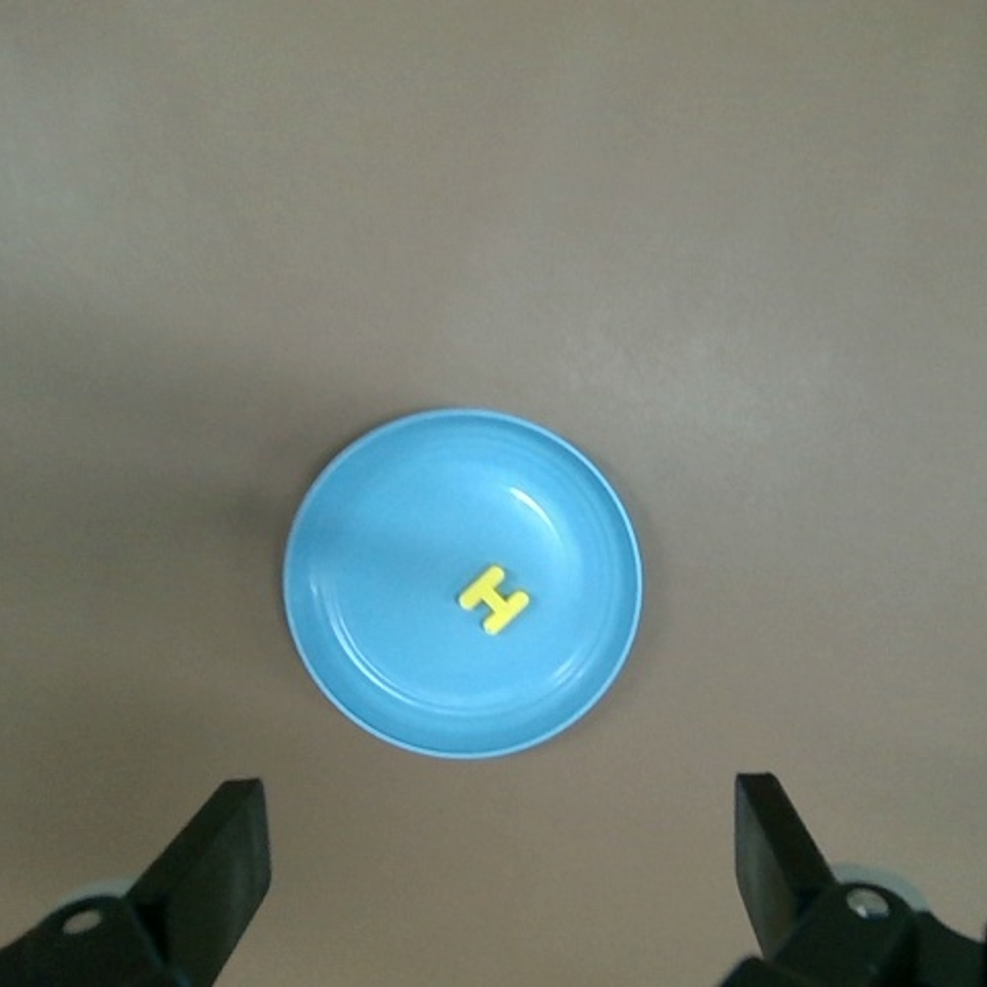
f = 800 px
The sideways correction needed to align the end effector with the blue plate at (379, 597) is 9 centimeters left.
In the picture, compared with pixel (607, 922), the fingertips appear higher.
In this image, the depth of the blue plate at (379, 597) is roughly 45 centimeters.
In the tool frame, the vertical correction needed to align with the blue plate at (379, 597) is 3 centimeters down.
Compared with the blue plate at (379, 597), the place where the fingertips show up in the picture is lower.
